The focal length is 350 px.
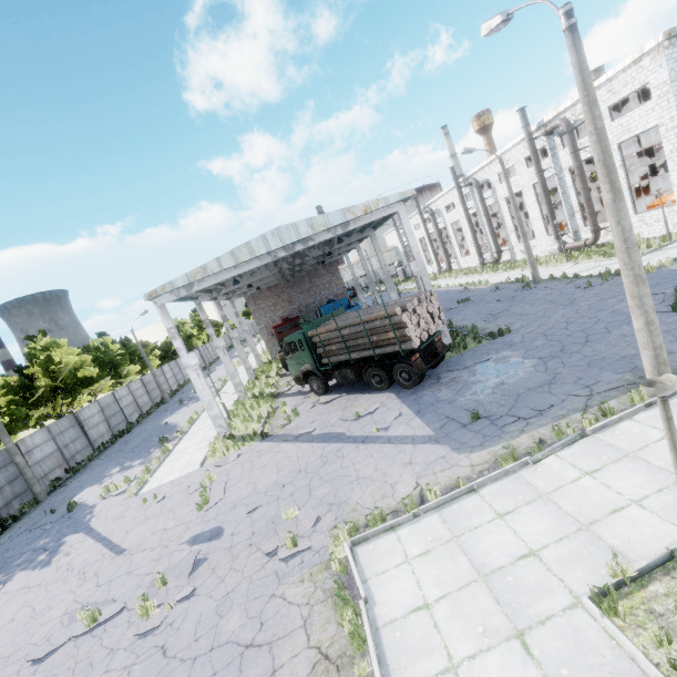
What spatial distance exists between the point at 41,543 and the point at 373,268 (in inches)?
2755

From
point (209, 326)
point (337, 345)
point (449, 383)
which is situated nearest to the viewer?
point (449, 383)

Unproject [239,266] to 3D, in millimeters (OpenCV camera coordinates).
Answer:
(-4913, -3582, 17740)

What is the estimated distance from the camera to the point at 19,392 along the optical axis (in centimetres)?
2635

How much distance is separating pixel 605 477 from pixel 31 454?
98.3 feet

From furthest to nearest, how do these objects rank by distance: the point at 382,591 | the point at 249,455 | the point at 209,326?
the point at 209,326
the point at 249,455
the point at 382,591

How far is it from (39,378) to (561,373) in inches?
1426

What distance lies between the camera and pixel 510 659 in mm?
4649

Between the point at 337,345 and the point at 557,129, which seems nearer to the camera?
the point at 337,345

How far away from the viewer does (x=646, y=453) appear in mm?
6994

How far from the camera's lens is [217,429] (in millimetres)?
18516

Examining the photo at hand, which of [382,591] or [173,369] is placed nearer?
[382,591]

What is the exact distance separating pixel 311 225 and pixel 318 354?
6.41m

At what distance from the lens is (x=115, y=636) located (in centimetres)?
797

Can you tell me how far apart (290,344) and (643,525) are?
98.3ft

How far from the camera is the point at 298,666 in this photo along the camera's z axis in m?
5.68

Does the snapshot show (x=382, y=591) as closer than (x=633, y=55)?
Yes

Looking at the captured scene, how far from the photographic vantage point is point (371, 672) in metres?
5.18

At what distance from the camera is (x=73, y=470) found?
80.4ft

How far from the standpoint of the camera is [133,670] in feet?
22.6

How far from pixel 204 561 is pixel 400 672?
628cm

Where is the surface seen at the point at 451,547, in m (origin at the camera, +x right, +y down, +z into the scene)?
(2.15, 3.99, 6.69)

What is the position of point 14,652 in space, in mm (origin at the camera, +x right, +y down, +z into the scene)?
(-8043, 7796, 8837)
